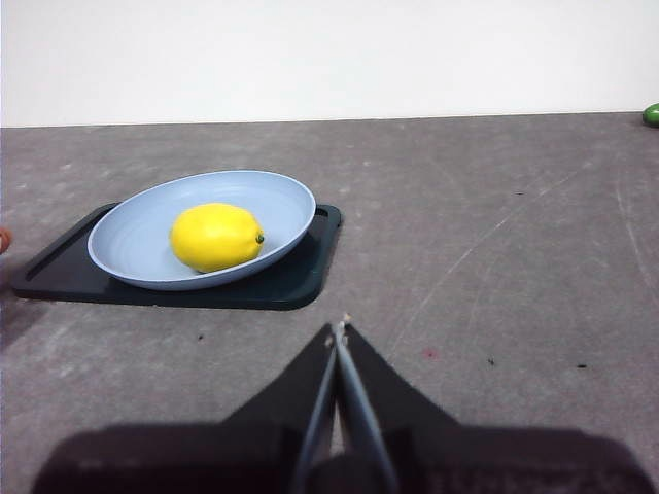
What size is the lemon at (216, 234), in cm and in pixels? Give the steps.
Physical size ≈ 6.8 cm
Edge pixels: (173, 249), (256, 222)
Apparent size = √((256 − 173)² + (249 − 222)²) = 87 px
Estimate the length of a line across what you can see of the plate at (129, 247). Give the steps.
Physical size ≈ 18.9 cm
Edge pixels: (92, 258), (314, 203)
Apparent size = √((314 − 92)² + (258 − 203)²) = 229 px
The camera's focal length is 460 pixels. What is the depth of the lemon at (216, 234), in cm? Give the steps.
Depth = focal length × physical size / apparent size = 460 × 6.8 / 87 = 36.0 cm
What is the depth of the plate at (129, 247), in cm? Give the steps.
Depth = focal length × physical size / apparent size = 460 × 18.9 / 229 = 38.0 cm
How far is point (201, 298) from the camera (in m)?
0.355
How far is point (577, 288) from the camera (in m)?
0.346
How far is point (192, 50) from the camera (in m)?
0.741
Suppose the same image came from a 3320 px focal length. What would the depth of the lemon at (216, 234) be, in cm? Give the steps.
Depth = focal length × physical size / apparent size = 3320 × 6.8 / 87 = 259.5 cm
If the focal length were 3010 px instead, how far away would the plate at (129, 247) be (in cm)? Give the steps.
Depth = focal length × physical size / apparent size = 3010 × 18.9 / 229 = 248.4 cm
